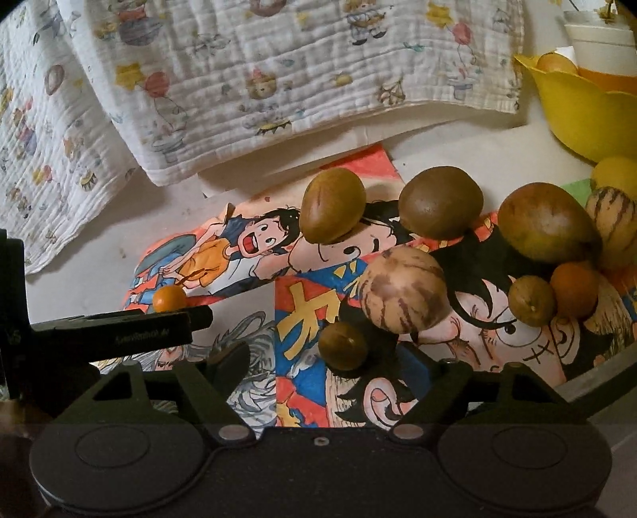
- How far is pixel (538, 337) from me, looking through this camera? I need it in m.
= 0.131
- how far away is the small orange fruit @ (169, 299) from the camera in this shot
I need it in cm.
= 25.2
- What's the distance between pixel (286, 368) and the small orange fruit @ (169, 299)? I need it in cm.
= 14.4
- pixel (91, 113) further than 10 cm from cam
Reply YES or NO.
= YES
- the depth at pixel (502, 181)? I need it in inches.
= 9.1
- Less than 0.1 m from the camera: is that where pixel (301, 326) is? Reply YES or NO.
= NO
